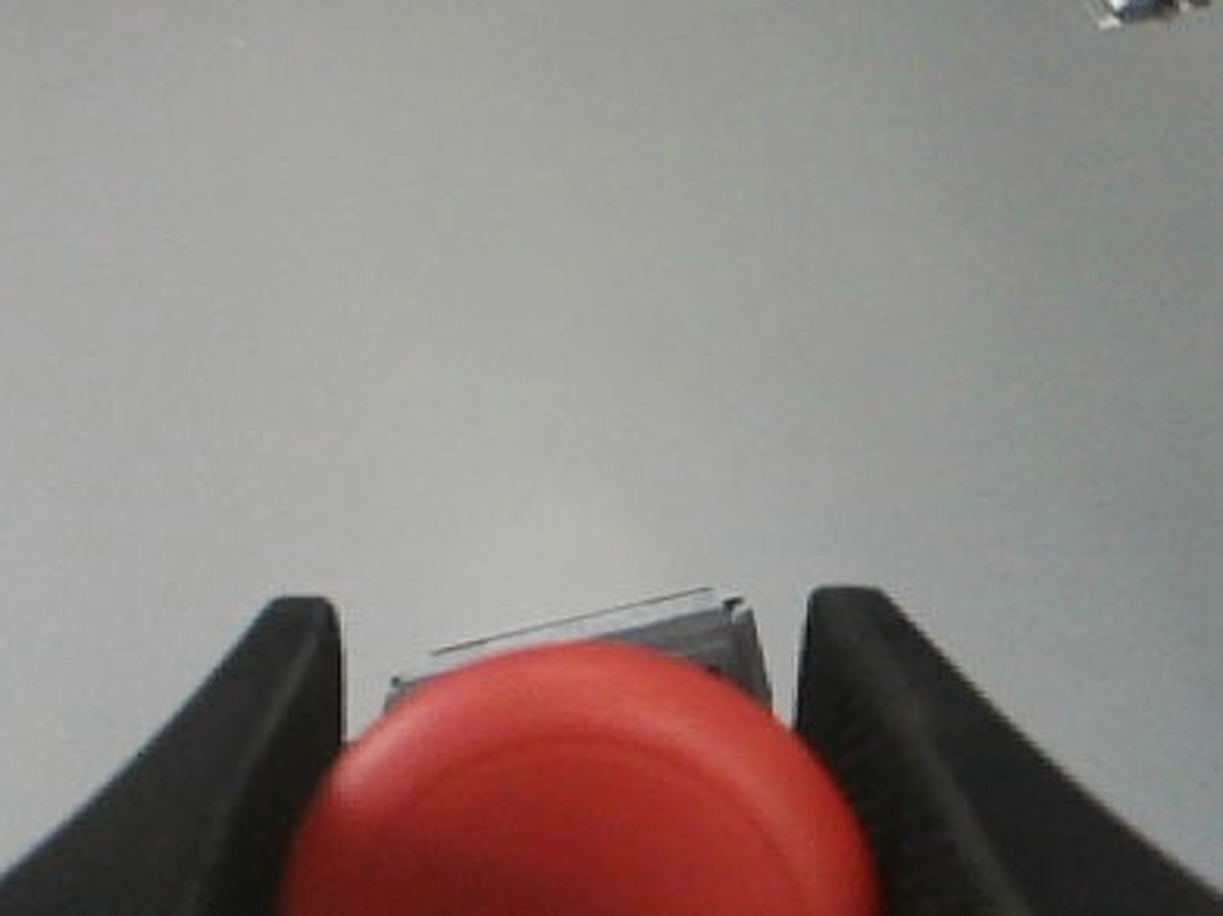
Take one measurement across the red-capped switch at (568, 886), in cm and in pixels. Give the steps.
Real size ≈ 3.6 cm
Edge pixels: (286, 886), (877, 886)
Size in the image = 877 - 286 = 591 px
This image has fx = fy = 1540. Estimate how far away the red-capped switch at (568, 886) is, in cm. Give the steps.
Depth = focal length · real size / size in the image = 1540 · 3.6 / 591 = 9.4 cm
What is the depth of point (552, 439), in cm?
134.2
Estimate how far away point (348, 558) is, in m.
1.268
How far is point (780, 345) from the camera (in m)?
1.409
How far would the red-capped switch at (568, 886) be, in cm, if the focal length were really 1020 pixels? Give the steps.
Depth = focal length · real size / size in the image = 1020 · 3.6 / 591 = 6.2 cm
